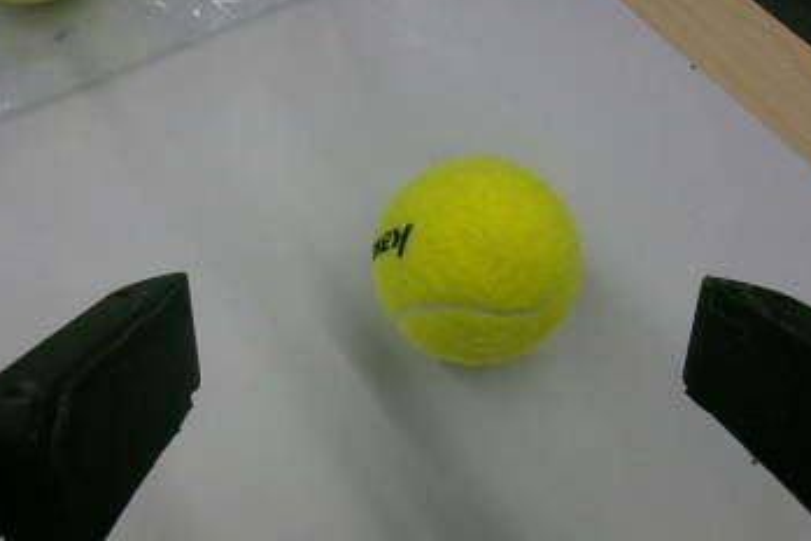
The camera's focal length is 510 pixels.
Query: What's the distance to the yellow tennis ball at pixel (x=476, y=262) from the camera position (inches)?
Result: The camera is 5.1 inches from the yellow tennis ball at pixel (x=476, y=262).
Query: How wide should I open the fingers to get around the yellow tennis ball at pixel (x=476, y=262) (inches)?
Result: It's about 2.3 inches across.
